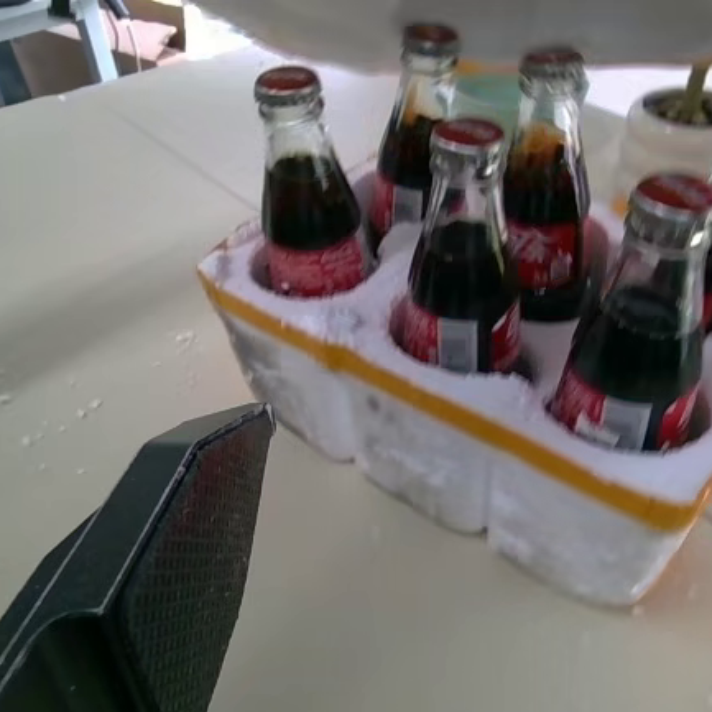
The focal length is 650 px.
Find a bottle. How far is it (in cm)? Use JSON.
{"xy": [319, 255], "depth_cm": 30.2}
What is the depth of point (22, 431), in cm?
37.5
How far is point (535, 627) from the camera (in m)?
0.287
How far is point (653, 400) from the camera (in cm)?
23.1
